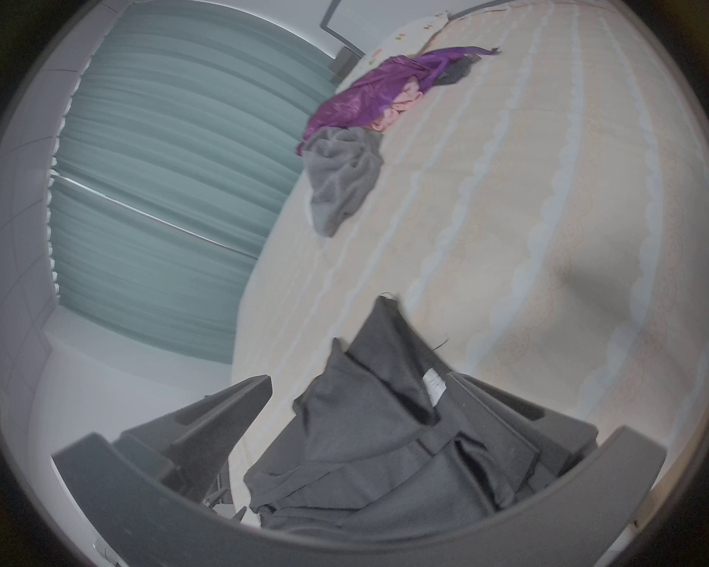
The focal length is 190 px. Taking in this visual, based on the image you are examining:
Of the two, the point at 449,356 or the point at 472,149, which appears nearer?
the point at 449,356

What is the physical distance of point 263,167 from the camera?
4.008 ft

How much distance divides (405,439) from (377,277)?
0.162m

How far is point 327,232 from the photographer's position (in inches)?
13.18

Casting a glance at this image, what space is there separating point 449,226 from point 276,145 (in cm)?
155.0

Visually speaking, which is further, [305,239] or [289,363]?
[305,239]

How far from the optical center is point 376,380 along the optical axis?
6.30 inches

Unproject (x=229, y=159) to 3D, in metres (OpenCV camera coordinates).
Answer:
(-0.913, -0.912, 1.091)

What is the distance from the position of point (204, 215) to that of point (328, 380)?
1.673 m

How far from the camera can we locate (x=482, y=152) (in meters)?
0.148

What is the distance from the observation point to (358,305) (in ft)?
0.760

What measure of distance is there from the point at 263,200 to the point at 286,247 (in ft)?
3.331

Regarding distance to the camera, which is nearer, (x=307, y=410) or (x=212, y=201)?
(x=307, y=410)

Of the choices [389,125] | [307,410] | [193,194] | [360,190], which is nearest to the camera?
[307,410]

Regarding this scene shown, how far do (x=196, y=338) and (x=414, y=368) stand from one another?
8.612ft

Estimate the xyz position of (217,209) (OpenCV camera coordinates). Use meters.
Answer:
(-1.072, -0.584, 1.248)

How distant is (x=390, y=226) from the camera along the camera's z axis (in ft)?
0.751

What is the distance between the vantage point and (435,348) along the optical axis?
14.1 centimetres

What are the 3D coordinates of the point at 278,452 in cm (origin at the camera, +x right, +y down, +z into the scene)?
(-13.5, 30.1, 26.0)

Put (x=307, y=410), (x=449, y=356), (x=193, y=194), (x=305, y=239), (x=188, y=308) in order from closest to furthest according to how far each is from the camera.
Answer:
(x=449, y=356), (x=307, y=410), (x=305, y=239), (x=193, y=194), (x=188, y=308)

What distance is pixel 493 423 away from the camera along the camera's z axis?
0.162 ft

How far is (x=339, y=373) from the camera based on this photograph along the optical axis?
7.85 inches

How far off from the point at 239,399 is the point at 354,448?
14.9cm
